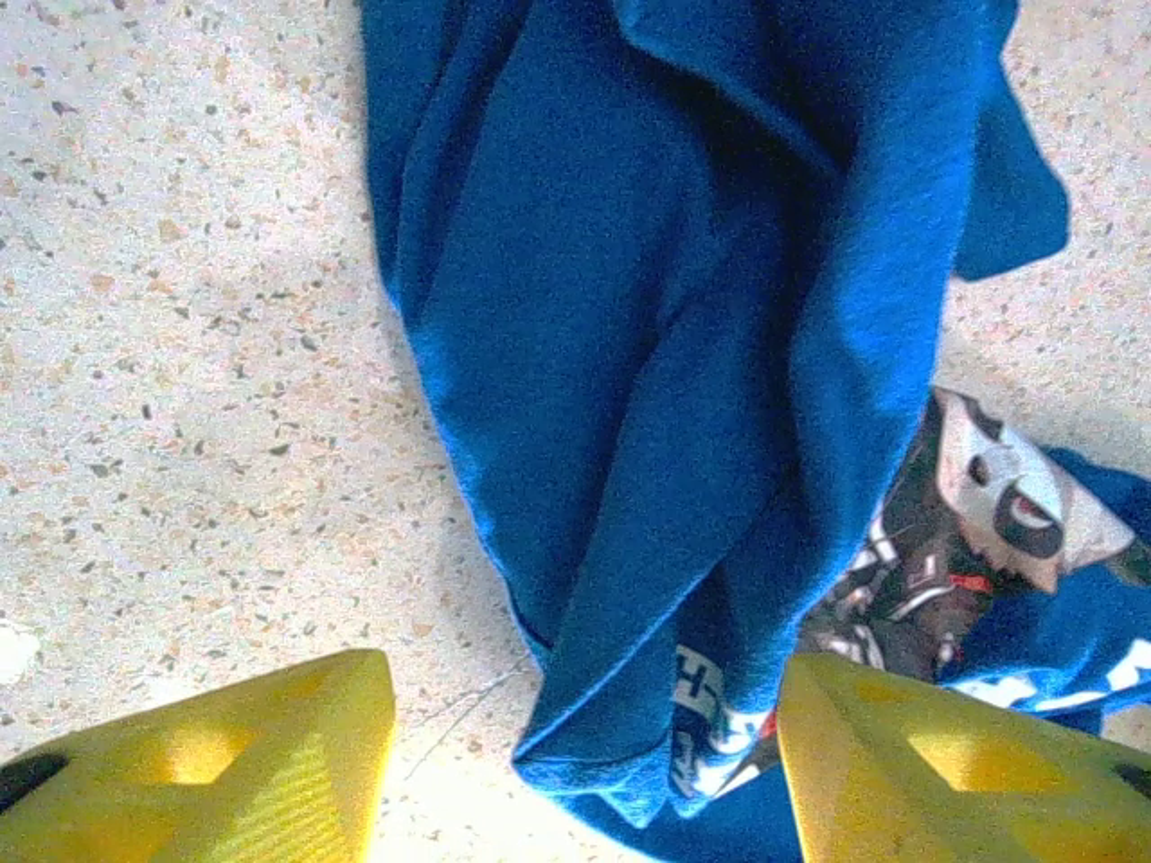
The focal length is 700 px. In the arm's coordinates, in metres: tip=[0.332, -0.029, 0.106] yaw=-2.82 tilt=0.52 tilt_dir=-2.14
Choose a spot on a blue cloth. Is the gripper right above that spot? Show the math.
Blue cloth: pixel (677, 223)
Where the gripper would land: (435, 512)
Gap right in the picture ≈ 0.036 m
Gap up in the picture ≈ 0.066 m
Picture right, in the arm's axes = (cos(yaw), sin(yaw)) = (cos(-2.82), sin(-2.82)) = (-0.949, -0.316)
Picture up, in the arm's axes = (-sin(yaw), cos(yaw)) = (0.316, -0.949)
Move = gap right × picture right + gap up × picture up = 0.036 × (-0.949, -0.316) + 0.066 × (0.316, -0.949) = (-0.013, -0.074) m
New position = tip + move = (0.332, -0.029) + (-0.013, -0.074) = (0.319, -0.103) m
Distance to move = √((-0.013)² + (-0.074)²) = 0.075 m
Lined up (within 0.02 m)? 0.075 ≥ 0.02, so no
